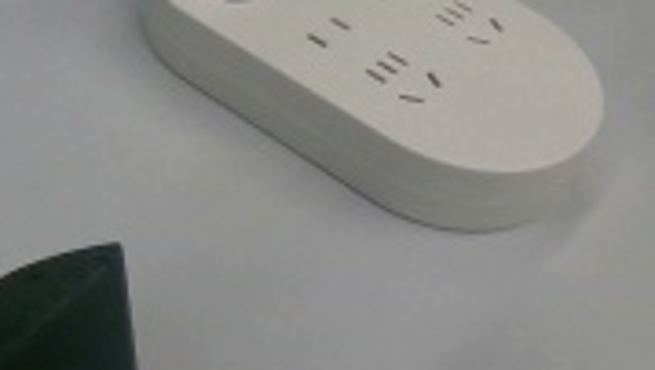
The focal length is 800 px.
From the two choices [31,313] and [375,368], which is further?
[375,368]

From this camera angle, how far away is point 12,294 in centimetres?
8.3

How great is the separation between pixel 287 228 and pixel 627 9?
0.703ft

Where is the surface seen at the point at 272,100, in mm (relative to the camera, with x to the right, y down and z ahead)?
(-17, -27, 266)

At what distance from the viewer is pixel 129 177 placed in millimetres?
260

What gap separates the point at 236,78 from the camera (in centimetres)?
27.3

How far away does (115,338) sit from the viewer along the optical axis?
8.9cm

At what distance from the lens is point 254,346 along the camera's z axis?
225 mm

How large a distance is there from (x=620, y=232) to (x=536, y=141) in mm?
52

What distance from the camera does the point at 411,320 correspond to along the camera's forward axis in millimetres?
236

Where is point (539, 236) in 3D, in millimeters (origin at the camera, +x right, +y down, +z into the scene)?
(73, 17, 264)

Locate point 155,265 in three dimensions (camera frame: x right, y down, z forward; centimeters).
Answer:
(-4.9, 2.4, 23.9)

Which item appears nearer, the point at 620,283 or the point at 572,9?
the point at 620,283

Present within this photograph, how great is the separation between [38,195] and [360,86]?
0.103 metres

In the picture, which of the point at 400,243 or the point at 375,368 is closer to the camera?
the point at 375,368

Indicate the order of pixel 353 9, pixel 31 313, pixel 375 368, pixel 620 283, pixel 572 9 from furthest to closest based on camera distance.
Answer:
pixel 572 9, pixel 353 9, pixel 620 283, pixel 375 368, pixel 31 313

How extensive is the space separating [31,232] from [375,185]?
102 mm

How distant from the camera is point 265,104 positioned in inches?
10.63

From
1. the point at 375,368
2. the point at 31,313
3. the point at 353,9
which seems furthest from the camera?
the point at 353,9

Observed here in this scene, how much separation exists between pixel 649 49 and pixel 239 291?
0.734 feet

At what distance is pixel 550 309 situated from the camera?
244mm

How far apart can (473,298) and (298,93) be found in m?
0.085

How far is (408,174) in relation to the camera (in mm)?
247
